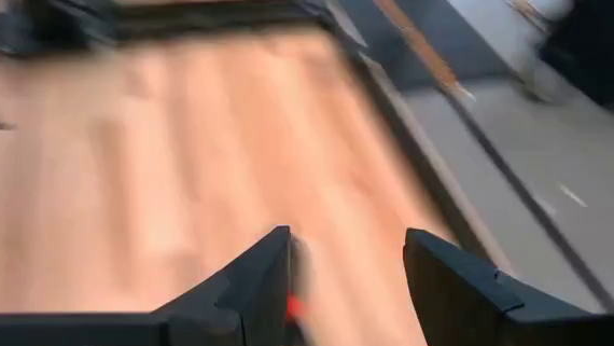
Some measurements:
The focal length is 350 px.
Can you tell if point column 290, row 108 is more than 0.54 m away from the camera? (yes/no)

no

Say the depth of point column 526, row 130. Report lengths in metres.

1.60 m

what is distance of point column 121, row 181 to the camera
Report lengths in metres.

0.35 m

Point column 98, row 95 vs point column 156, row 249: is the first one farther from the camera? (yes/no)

yes

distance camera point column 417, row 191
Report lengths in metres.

0.38 m

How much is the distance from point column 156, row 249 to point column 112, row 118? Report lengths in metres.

0.17 m

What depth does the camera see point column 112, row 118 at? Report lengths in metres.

0.39 m

